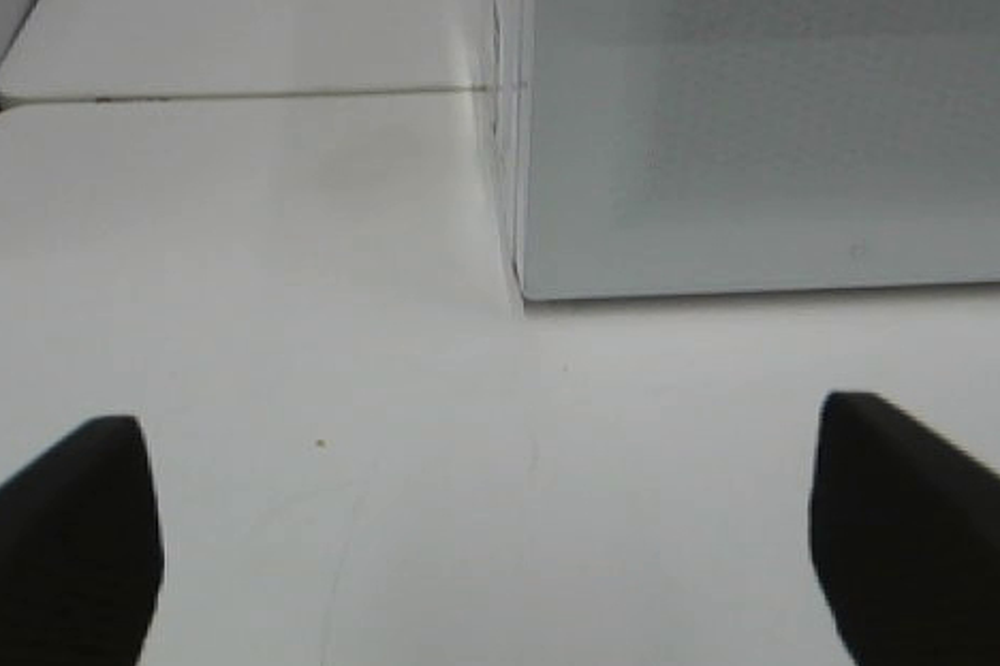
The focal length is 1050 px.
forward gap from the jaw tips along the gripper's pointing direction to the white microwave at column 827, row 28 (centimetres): 37
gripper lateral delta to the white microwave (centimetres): right: 16
